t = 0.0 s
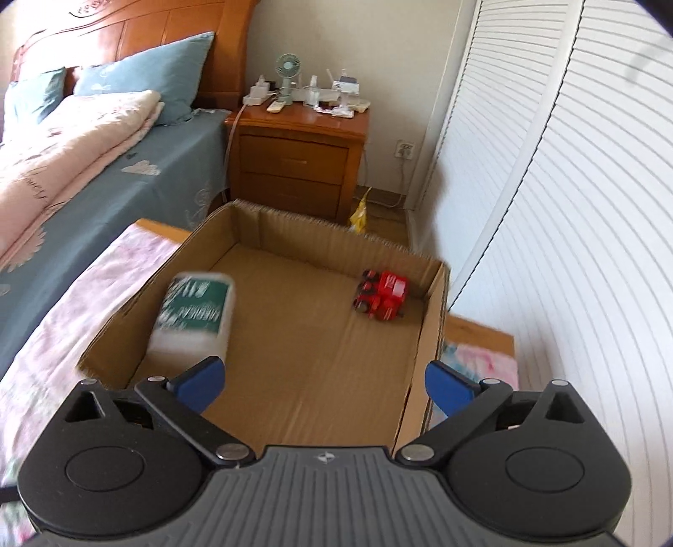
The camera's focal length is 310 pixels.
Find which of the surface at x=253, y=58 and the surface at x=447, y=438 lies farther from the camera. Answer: surface at x=253, y=58
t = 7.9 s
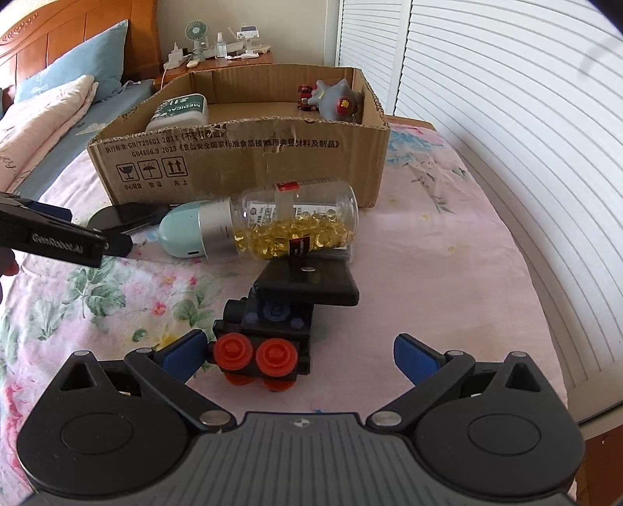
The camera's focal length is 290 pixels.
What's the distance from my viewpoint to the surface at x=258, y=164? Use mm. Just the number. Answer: 205
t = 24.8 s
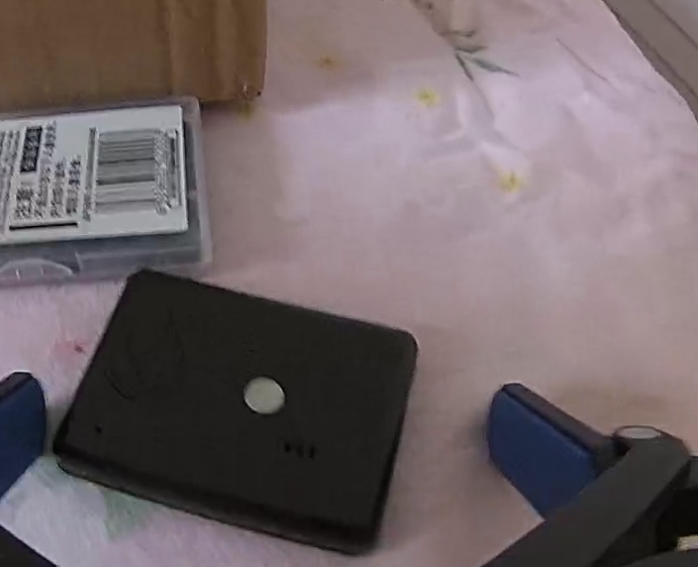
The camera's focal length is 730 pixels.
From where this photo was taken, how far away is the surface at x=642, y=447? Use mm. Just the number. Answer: 91
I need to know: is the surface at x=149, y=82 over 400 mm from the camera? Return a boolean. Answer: false
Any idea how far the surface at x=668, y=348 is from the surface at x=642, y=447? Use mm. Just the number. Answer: 90
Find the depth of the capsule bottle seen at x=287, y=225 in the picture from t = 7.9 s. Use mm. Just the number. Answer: 164
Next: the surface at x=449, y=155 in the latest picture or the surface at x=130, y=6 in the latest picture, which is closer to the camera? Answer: surface at x=130, y=6 in the latest picture
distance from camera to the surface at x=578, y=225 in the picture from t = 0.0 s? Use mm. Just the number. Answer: 332
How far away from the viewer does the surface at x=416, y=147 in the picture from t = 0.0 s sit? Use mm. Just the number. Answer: 1289
